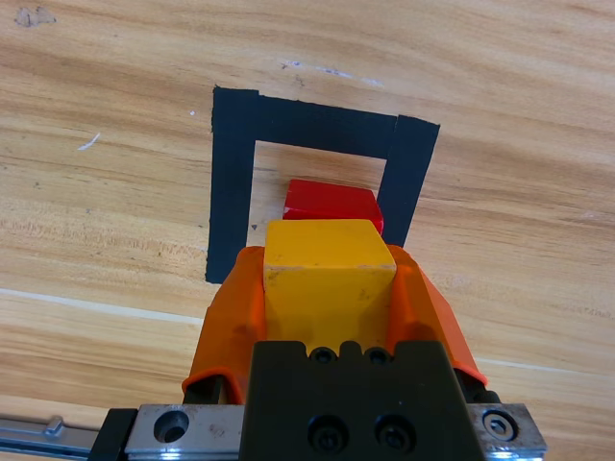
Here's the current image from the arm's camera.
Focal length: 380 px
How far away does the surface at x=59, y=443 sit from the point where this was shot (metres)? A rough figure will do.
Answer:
about 0.26 m
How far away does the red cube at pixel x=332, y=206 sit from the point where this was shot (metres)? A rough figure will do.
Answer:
about 0.16 m
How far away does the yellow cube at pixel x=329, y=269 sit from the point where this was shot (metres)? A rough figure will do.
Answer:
about 0.12 m
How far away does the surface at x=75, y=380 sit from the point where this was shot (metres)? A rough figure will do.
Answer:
about 0.25 m
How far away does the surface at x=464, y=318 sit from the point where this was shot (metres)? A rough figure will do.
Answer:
about 0.22 m
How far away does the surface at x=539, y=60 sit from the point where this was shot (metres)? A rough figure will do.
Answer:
about 0.16 m
